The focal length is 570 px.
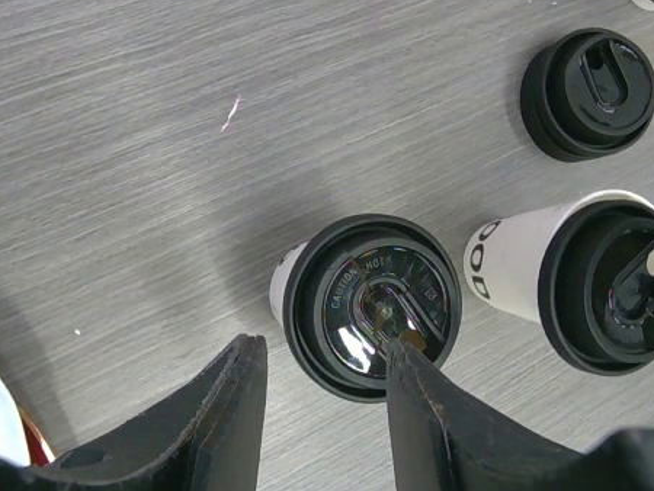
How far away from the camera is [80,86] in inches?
13.10

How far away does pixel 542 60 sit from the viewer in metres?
0.400

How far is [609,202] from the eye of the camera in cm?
27.6

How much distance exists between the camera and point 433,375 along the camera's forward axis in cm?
11.0

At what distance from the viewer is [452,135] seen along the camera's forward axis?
401 millimetres

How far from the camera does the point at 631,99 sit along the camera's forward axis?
0.390 m

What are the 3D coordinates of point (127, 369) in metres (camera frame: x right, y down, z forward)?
(-0.120, 0.074, 0.339)

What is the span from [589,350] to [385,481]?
181 mm

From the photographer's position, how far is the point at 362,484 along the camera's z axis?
38.2cm

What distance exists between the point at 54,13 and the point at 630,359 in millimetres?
360

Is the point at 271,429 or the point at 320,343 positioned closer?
the point at 320,343

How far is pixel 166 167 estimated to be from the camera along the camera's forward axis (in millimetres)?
346

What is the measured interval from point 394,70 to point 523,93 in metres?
0.099

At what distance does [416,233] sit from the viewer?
0.891ft

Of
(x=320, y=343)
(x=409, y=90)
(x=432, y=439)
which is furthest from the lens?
(x=409, y=90)

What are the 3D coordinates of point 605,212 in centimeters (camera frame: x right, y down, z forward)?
(13.5, -1.6, 27.4)

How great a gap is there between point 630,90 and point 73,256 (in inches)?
14.74

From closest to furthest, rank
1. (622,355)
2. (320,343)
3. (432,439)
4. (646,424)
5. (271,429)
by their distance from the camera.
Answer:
(432,439), (320,343), (622,355), (271,429), (646,424)

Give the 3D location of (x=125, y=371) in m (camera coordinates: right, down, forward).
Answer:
(-0.120, 0.075, 0.339)

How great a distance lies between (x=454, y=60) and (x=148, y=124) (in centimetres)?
21.0

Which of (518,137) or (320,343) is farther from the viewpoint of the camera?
(518,137)

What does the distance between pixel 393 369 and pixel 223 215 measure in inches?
9.74

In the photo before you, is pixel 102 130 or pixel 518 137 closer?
pixel 102 130
